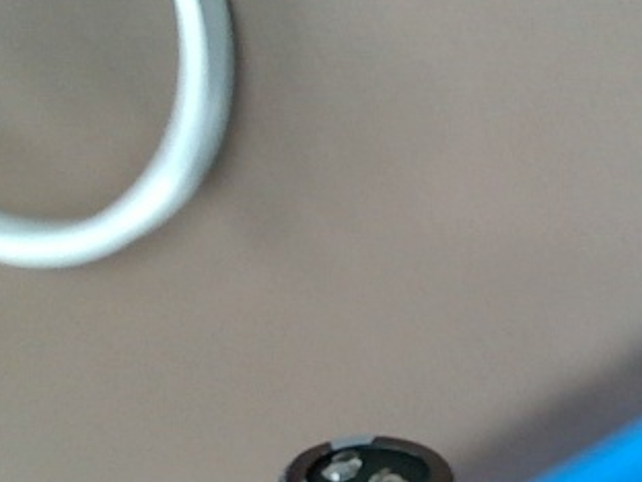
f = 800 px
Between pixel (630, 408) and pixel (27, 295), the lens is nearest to pixel (630, 408).
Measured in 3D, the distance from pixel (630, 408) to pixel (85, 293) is 232 millimetres.
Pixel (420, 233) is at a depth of 307 millimetres.
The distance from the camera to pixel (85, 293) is 353 millimetres.
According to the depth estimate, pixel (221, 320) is 339 millimetres from the camera.
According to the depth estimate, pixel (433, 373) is 319 millimetres from the camera.
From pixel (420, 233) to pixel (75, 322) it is 158 millimetres.
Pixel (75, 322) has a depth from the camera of 358 millimetres.
